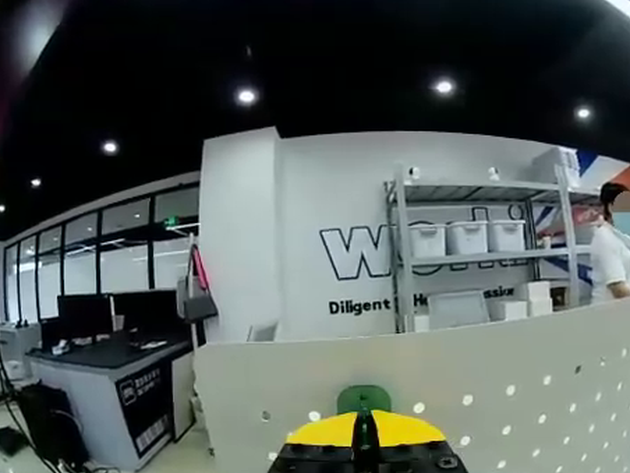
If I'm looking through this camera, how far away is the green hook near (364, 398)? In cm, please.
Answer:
About 11.5 centimetres.
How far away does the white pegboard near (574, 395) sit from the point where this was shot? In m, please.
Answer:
The white pegboard near (574, 395) sits about 0.103 metres away.
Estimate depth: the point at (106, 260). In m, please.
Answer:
Its depth is about 3.431 metres.
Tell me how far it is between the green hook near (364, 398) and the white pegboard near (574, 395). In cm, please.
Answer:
About 13.4 centimetres apart.
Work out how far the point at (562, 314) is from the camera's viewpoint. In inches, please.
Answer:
Roughly 4.5 inches from the viewpoint.
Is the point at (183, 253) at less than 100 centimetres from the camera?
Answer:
nope
